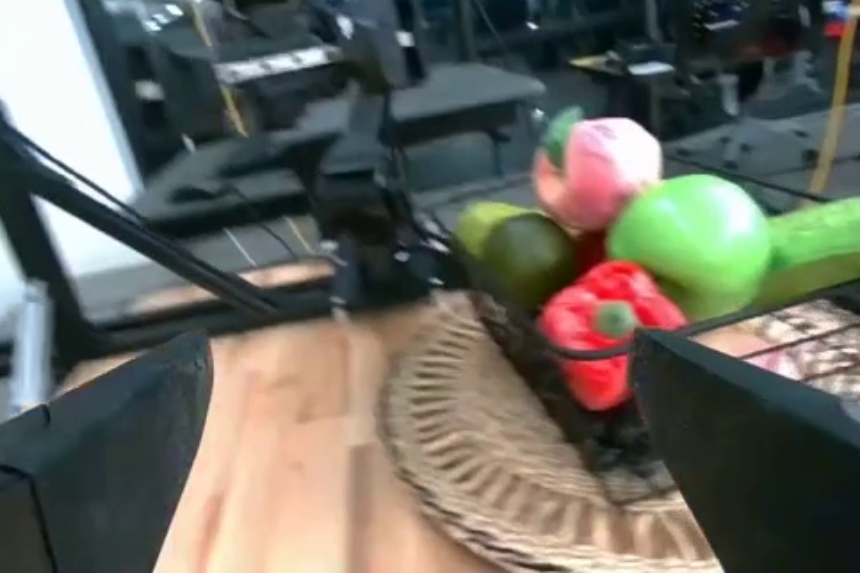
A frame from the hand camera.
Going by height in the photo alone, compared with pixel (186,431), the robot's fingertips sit higher.
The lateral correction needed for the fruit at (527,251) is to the right.
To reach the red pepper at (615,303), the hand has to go right.
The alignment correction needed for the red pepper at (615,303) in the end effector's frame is 4.4 in to the right and 2.8 in down.
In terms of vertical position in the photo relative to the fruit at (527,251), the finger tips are further down.
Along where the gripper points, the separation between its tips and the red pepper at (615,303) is 6.7 in.
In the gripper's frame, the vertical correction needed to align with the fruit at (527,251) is 2.8 in down.
